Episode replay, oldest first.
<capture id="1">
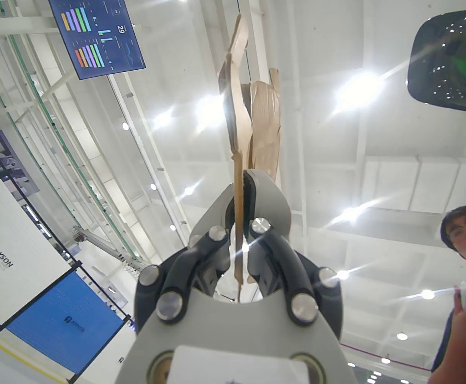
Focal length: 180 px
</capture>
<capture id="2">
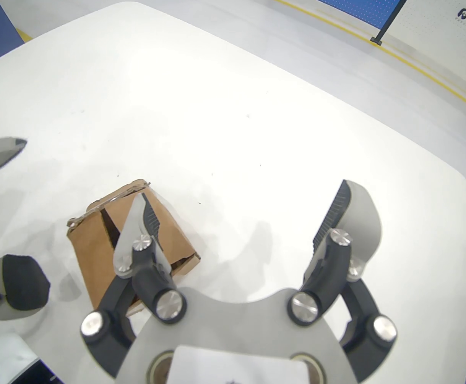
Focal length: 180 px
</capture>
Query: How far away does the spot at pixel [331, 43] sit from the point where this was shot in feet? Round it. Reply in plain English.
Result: The spot at pixel [331, 43] is at a depth of 6 feet.
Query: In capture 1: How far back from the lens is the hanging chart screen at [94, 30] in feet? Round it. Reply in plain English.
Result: The distance between the lens and the hanging chart screen at [94, 30] is 7 feet.
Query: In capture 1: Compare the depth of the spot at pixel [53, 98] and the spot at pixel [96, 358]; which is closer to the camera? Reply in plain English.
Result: Depth-wise, of the spot at pixel [53, 98] and the spot at pixel [96, 358], the nearer is the spot at pixel [96, 358].
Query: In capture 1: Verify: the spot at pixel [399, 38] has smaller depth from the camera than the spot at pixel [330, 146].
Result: Yes.
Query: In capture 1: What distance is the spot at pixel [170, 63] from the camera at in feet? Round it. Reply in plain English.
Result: The image puts the spot at pixel [170, 63] at a depth of 10 feet.
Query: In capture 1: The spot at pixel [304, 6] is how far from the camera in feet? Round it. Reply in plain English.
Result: The depth at the spot at pixel [304, 6] is 8 feet.
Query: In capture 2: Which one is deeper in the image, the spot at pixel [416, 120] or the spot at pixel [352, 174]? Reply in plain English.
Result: Of the spot at pixel [352, 174] and the spot at pixel [416, 120], the one sitting further away is the spot at pixel [416, 120].
